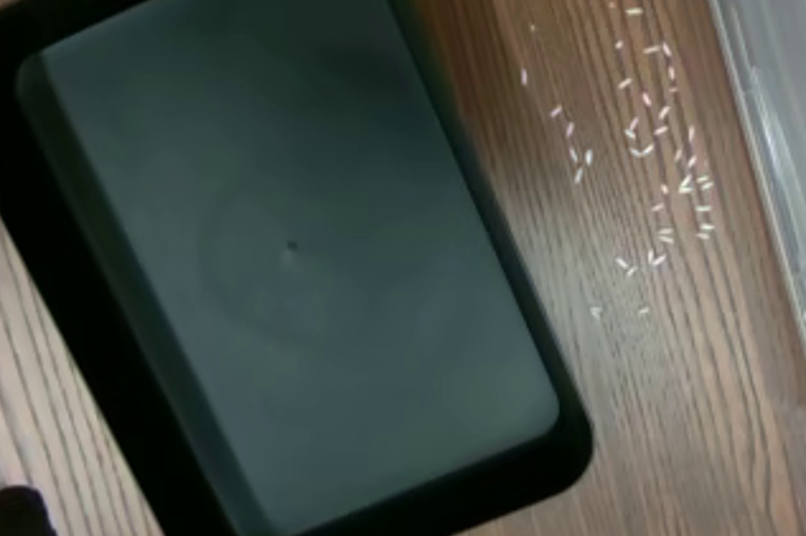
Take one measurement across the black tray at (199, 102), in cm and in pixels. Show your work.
Physical span ≈ 19.2 cm
Edge pixels: (69, 344), (474, 160)
Span in pixels = sqrt((474 - 69)^2 + (344 - 160)^2) = 445 px
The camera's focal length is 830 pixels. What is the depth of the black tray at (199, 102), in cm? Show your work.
Depth = focal length * physical span / span in pixels = 830 * 19.2 / 445 = 35.8 cm
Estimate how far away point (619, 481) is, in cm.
38.9
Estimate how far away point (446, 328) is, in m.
0.38
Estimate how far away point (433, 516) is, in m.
0.38
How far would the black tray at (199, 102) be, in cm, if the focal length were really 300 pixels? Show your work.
Depth = focal length * physical span / span in pixels = 300 * 19.2 / 445 = 12.9 cm
